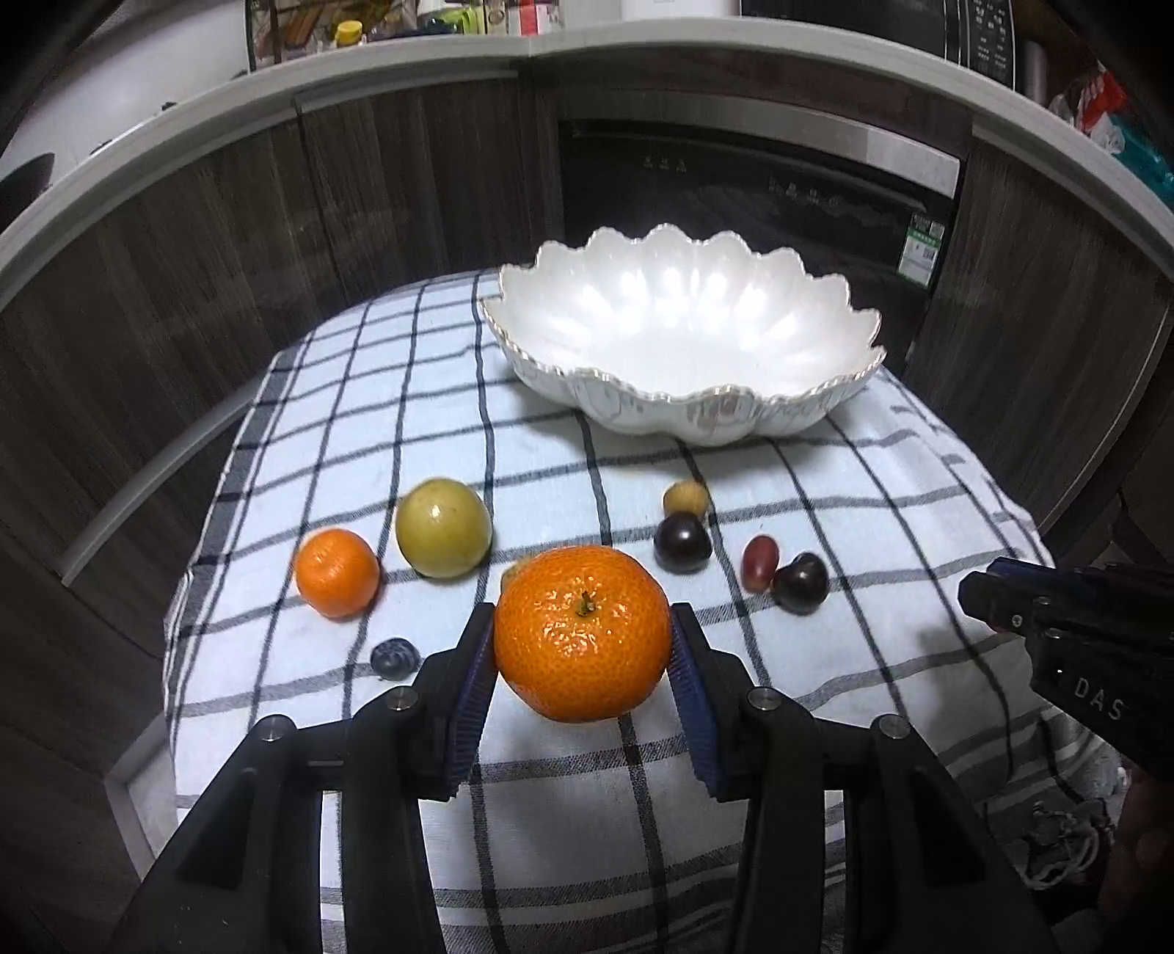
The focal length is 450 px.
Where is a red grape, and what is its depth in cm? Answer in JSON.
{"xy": [759, 561], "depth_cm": 20.2}
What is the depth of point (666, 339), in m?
0.352
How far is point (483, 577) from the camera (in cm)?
21.9
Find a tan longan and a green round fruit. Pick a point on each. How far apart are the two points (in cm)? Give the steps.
Tan longan: pixel (686, 500), depth: about 22.4 cm
Green round fruit: pixel (442, 528), depth: about 19.8 cm
Difference in the image plane: about 11.7 cm
Depth difference = 22.4 - 19.8 = 2.6 cm
Distance = sqrt(difference in the image plane^2 + depth difference^2) = sqrt(11.7^2 + 2.6^2) = 12.0 cm
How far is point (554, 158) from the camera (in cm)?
60.2
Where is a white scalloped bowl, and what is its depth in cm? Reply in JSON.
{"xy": [777, 422], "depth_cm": 22.6}
